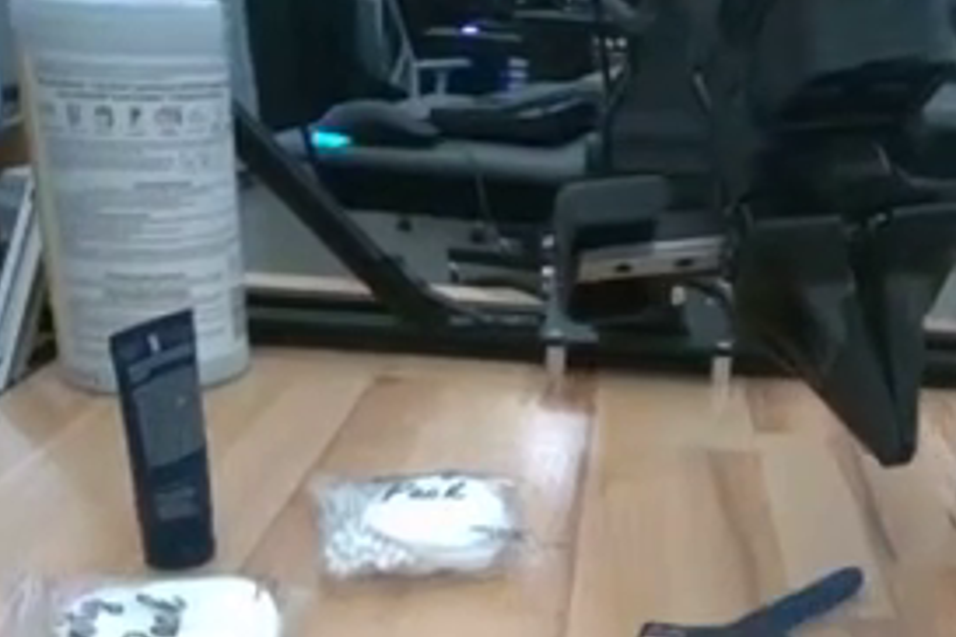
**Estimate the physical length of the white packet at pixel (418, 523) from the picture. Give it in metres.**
Maybe 0.083 metres.

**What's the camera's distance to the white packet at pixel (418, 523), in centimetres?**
47.0 centimetres.

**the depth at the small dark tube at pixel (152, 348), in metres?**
0.432 metres.

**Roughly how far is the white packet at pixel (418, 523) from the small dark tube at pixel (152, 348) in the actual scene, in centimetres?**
Approximately 12.3 centimetres.

